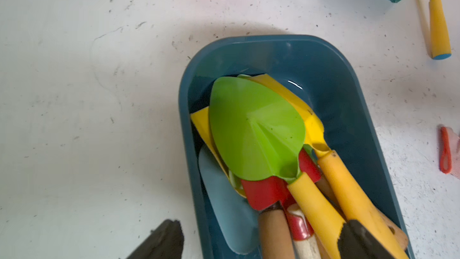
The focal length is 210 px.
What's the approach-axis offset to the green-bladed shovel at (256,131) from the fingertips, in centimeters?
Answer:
8 cm
